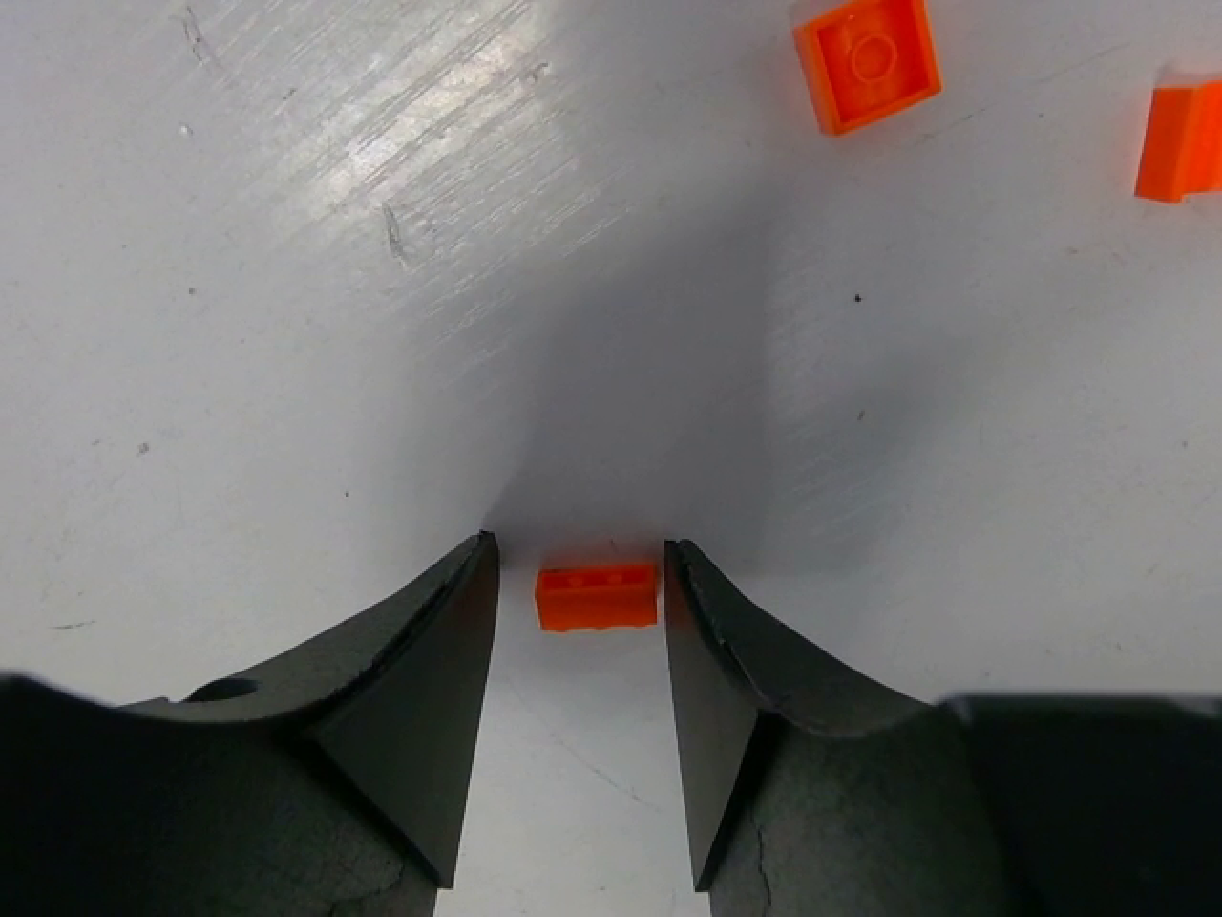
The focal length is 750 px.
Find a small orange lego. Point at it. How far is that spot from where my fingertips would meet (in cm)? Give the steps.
Where the fingertips would meet: pixel (578, 552), depth ~ 14.9 cm
Small orange lego: pixel (867, 56), depth ~ 10.6 cm
Ahead = object depth - fingertip depth = 10.6 - 14.9 = -4.3 cm
Right of the fingertips ~ 4.3 cm
Down from the fingertips ~ -7.6 cm
Distance = sqrt(ahead**2 + right**2 + down**2) = sqrt((-4.3)**2 + 4.3**2 + (-7.6)**2) = 9.7 cm
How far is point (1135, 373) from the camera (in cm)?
13.1
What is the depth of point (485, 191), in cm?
12.1
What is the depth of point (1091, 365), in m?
0.13
